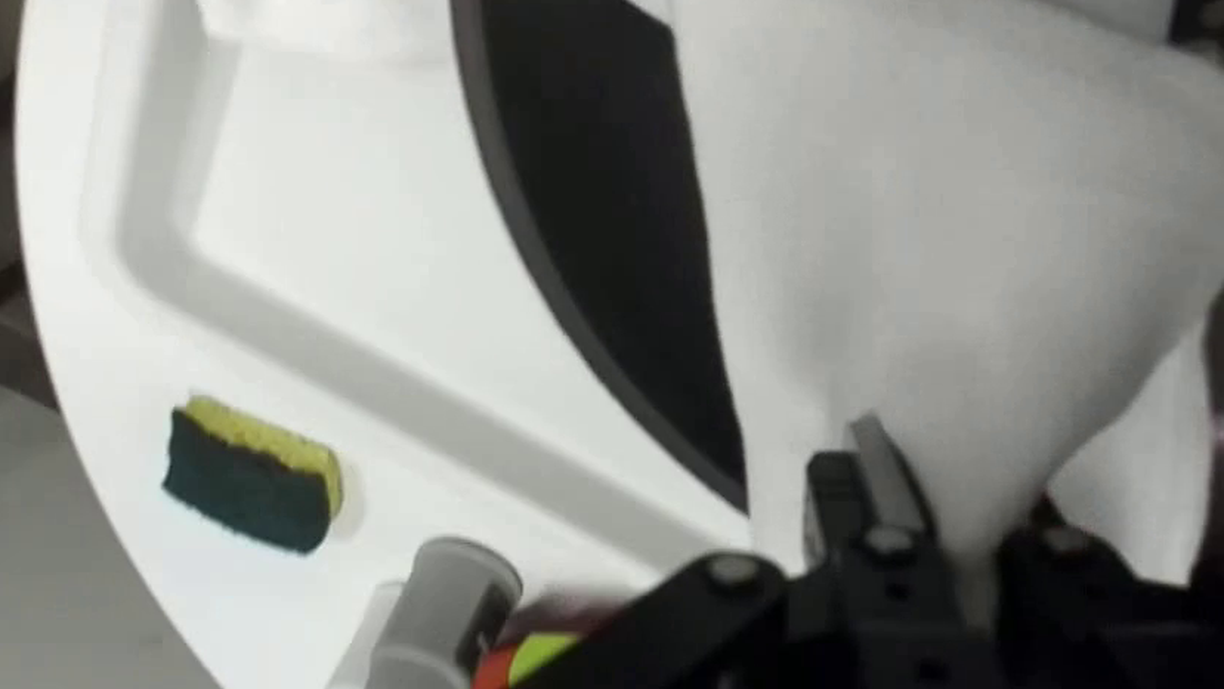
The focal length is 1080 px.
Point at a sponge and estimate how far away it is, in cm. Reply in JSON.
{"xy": [252, 476], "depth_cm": 41.1}
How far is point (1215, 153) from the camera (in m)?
0.138
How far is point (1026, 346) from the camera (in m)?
0.140
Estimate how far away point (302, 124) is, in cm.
31.1
